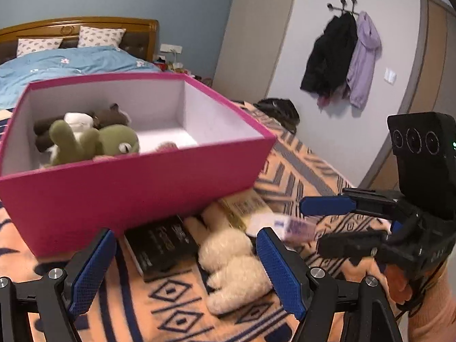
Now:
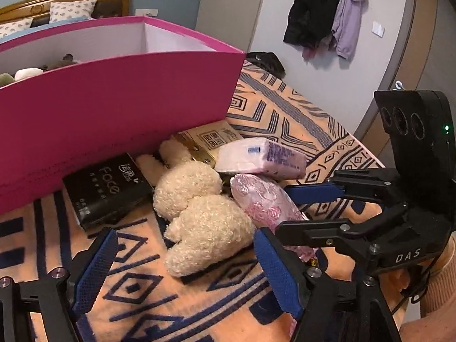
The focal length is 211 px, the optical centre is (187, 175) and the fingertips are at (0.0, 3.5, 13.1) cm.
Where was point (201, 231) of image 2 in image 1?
[238, 282]
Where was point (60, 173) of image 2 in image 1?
[120, 227]
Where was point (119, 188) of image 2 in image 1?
[174, 245]
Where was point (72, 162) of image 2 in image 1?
[131, 219]
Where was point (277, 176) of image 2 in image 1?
[293, 243]
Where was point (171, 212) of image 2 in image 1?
[213, 267]
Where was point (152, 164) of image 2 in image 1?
[197, 226]
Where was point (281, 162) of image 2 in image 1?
[297, 233]
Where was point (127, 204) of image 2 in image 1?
[176, 257]
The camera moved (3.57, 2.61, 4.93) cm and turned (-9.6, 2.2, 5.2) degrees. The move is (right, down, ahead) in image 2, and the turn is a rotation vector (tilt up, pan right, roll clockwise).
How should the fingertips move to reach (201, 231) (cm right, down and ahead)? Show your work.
In image 1: (238, 282)
Lens distortion: too large to triangulate
Depth: about 12.6 cm
Right of the camera = (x - centre x) * depth / focal length = (201 - 187) * 12.6 / 211 = 0.8 cm
Down from the camera = (y - centre y) * depth / focal length = (231 - 175) * 12.6 / 211 = 3.3 cm
Offset = (right, down, depth) - fingertips = (0.8, 3.3, 12.6) - (0.0, 3.5, 13.1) = (0.8, -0.2, -0.5) cm
Would closing now pinch that exact spot? yes
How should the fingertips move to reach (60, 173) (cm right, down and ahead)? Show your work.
In image 1: (120, 227)
Lens distortion: too large to triangulate
Depth: about 15.2 cm
Right of the camera: about -10.5 cm
Down from the camera: about -0.1 cm
Offset = (right, down, depth) - fingertips = (-10.5, -0.1, 15.2) - (0.0, 3.5, 13.1) = (-10.5, -3.6, 2.1) cm
Would closing now pinch that exact spot? no
